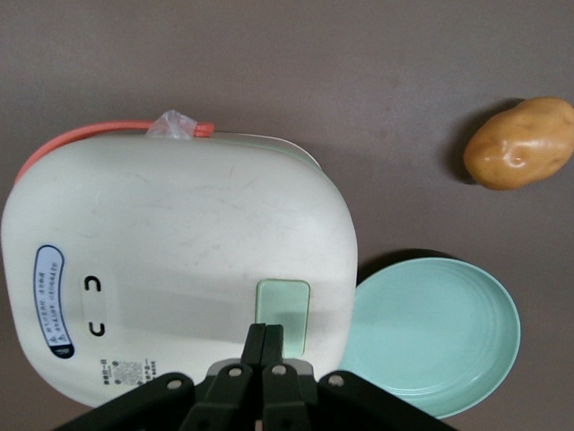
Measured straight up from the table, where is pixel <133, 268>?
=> 0.188 meters
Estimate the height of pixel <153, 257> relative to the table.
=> 0.188 meters
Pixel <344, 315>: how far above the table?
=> 0.178 meters
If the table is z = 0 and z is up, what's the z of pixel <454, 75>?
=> 0.000 meters
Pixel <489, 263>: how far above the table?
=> 0.000 meters
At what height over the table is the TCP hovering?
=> 0.203 meters
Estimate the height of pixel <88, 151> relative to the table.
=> 0.175 meters
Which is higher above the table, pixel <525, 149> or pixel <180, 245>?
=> pixel <180, 245>
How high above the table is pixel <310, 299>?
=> 0.185 meters
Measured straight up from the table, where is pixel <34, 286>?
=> 0.187 meters
